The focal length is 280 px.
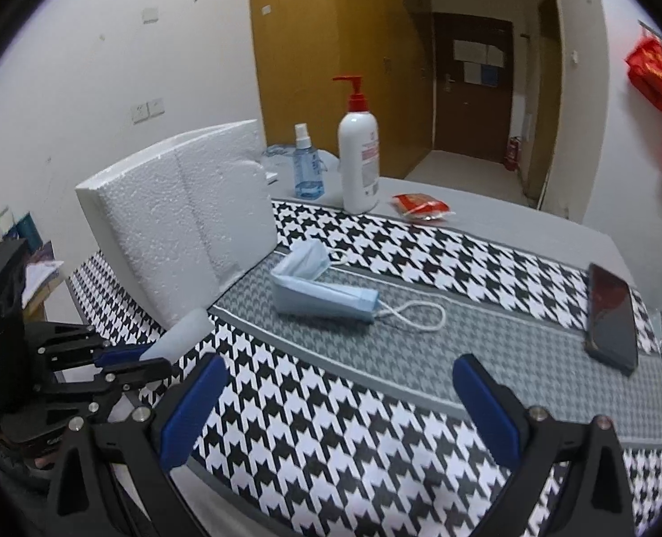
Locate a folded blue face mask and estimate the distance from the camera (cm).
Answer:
[320, 292], 20.9 cm

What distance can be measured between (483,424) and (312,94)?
1.609 metres

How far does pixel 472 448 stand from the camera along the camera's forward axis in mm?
136

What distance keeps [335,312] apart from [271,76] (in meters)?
1.671

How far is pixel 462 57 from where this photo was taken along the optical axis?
238.5 centimetres

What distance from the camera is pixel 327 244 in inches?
13.39

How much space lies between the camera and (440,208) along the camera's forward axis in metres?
0.349

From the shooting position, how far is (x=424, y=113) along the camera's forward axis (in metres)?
2.701

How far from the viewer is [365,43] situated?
48.54 inches

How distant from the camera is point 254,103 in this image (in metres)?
1.444

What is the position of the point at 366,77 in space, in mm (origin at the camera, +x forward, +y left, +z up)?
(1372, -205, 1173)

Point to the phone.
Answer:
[611,316]

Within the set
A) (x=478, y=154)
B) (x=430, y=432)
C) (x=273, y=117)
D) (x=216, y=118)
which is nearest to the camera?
(x=430, y=432)

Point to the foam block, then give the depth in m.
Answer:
[182, 227], 0.211 m

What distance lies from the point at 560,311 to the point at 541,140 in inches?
101.57

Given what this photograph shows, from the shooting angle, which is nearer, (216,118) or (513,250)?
(513,250)

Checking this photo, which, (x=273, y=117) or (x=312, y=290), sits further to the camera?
(x=273, y=117)

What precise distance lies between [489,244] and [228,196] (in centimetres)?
31.3

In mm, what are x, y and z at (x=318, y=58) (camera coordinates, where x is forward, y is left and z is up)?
(1141, 74, 1120)

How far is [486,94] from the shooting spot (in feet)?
8.347

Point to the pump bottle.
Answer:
[358,160]
